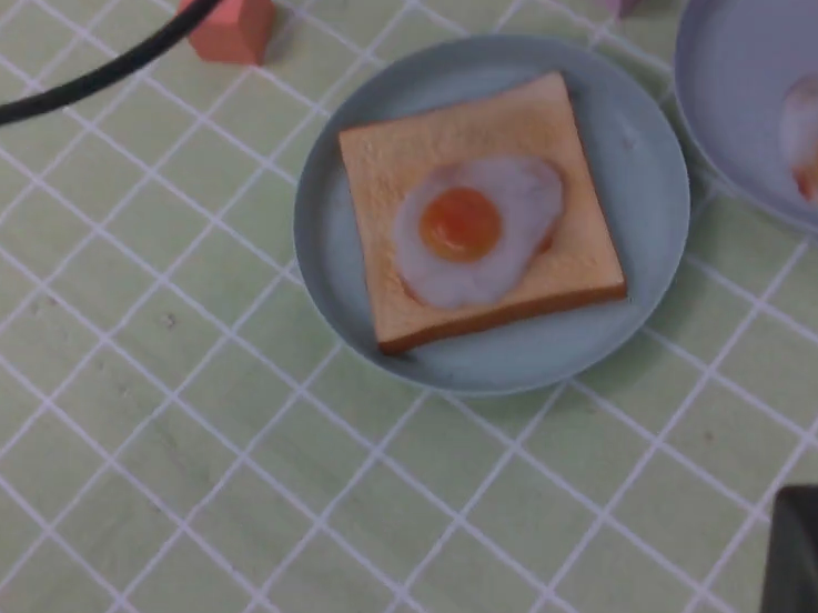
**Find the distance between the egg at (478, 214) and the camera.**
466 millimeters

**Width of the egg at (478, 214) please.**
77 millimeters

